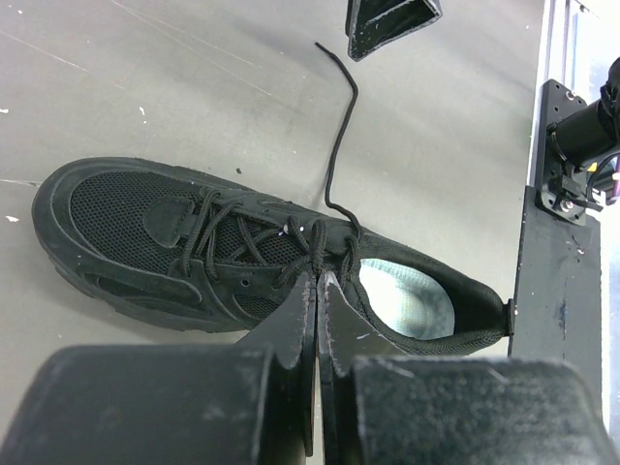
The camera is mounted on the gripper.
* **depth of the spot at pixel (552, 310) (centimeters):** 38.4
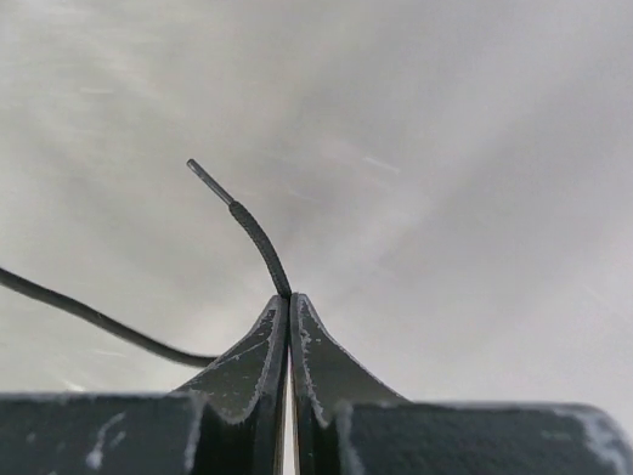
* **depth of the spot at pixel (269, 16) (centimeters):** 15.0
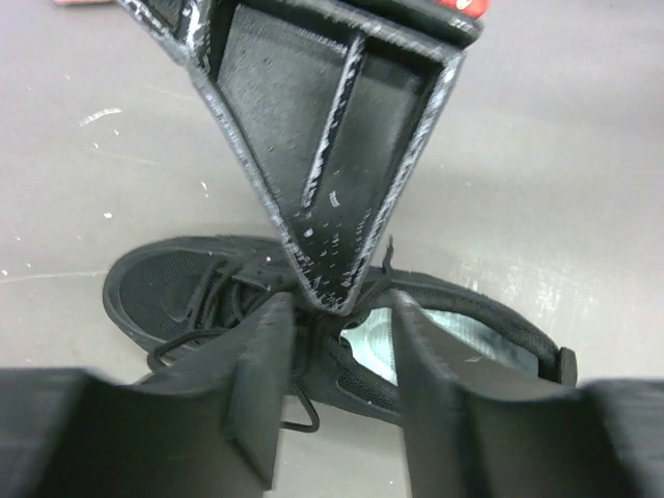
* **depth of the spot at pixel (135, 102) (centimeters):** 37.2
